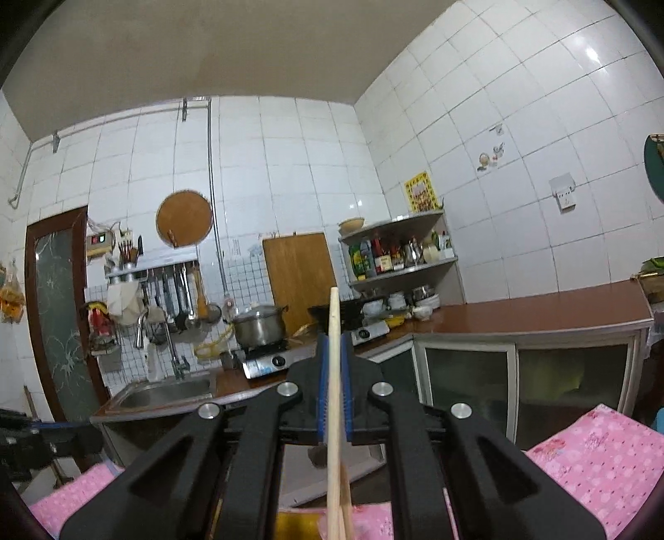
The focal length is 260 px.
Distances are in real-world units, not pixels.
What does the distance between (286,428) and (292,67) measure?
216.6 centimetres

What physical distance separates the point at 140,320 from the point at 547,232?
6.707 ft

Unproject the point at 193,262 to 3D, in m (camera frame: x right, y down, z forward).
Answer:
(-0.781, -0.060, 1.285)

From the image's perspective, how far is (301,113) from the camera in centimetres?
184.6

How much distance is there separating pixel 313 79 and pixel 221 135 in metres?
0.900

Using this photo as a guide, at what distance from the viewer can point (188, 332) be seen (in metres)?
1.228

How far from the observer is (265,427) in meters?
0.062

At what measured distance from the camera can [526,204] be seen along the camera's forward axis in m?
1.044

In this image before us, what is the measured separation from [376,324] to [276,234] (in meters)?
0.842

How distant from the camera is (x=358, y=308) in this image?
129.5 centimetres

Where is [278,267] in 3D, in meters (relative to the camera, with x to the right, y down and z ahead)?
(-0.333, -0.035, 1.547)

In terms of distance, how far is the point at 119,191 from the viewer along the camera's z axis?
1.152 m

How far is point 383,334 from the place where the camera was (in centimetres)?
125.0

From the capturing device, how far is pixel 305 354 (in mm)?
1028

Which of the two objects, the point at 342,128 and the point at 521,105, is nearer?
the point at 521,105

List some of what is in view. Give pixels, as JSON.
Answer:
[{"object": "chopstick", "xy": [333, 395]}]

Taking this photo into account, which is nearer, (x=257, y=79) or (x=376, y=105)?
(x=257, y=79)

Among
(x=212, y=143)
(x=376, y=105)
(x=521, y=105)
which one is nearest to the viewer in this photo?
(x=521, y=105)
